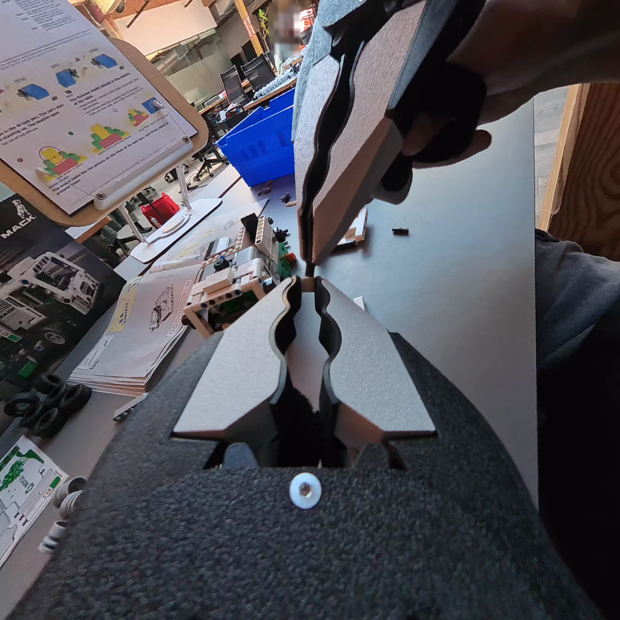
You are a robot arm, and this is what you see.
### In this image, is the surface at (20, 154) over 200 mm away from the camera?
Yep.

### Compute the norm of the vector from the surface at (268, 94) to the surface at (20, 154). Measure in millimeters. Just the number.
3180

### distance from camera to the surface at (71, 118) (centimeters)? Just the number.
44.0

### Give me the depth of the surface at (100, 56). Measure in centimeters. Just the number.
47.0

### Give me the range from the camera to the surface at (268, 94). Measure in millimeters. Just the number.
2808

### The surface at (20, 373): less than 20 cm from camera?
Nope.

